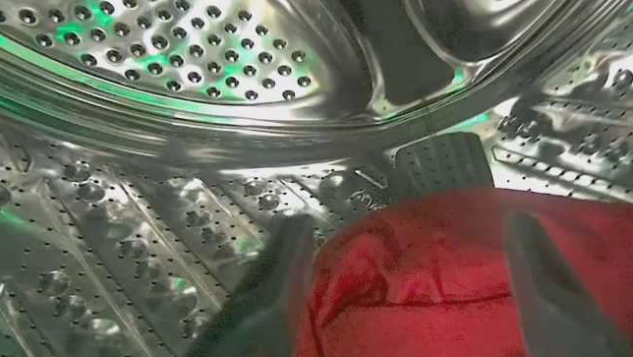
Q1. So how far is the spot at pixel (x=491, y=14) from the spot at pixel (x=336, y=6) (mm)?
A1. 111 mm

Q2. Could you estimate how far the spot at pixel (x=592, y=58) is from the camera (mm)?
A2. 308 mm

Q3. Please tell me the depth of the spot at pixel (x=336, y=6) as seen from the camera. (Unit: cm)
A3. 34.2 cm

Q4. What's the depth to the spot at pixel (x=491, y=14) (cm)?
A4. 33.8 cm

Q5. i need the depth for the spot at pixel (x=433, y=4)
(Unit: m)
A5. 0.335 m

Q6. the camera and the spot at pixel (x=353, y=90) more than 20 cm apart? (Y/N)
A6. Y

